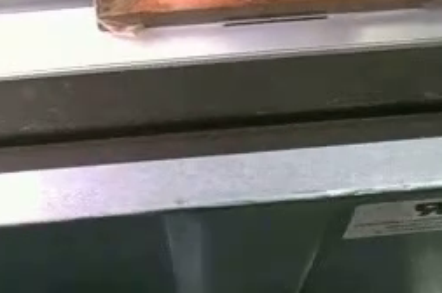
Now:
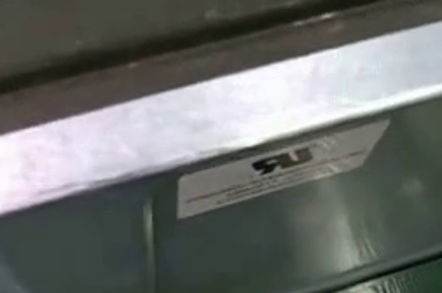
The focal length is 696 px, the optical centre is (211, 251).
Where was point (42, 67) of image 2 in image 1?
[309, 111]
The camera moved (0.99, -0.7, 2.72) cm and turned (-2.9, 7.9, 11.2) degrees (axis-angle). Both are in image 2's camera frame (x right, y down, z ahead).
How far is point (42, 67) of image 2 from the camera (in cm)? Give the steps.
In image 1: (309, 111)
Lens distortion: small
With the camera's turn undone = (309, 111) rotated by (2.9, -7.9, -11.2) degrees = (181, 68)
Disparity in x = 181 − 42 = 139 px
Pixels from centre = 181 − 211 = -30 px
Depth = (focal length × move right − pixels from centre × move ahead) / disparity = (696 × 0.99 − (-30) × 2.72) / 139 = (689.04 − (-81.6)) / 139 = 770.64 / 139 = 5.5 cm
